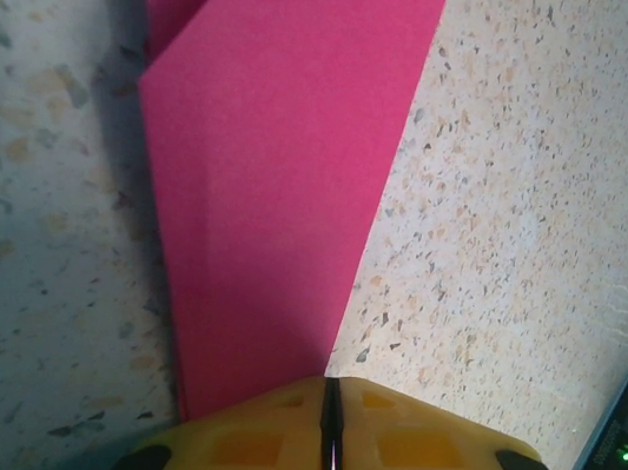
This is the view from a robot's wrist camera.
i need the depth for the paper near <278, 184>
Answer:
Around 7.4 cm
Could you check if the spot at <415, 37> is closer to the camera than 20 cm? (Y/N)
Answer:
Y
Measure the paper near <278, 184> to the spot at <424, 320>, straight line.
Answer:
Around 6.5 cm
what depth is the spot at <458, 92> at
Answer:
Around 10.6 cm
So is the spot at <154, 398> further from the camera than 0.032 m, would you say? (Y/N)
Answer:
Y
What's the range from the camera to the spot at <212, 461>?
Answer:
Around 6.3 cm
